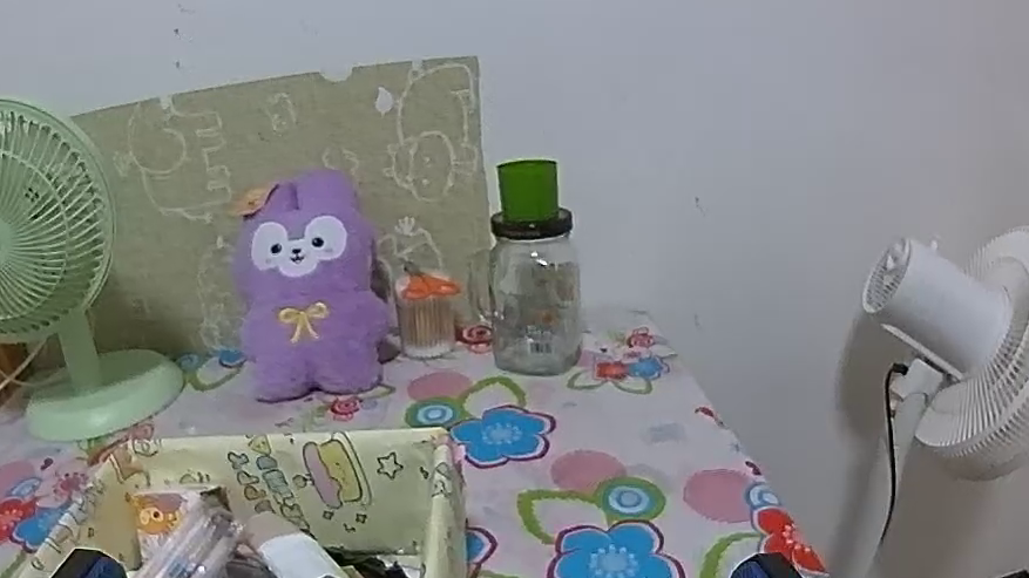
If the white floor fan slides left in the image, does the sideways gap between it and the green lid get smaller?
yes
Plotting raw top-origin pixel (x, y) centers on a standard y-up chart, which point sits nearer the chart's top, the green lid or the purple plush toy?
the purple plush toy
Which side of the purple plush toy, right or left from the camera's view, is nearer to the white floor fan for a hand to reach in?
right
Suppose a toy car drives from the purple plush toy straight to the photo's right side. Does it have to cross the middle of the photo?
yes
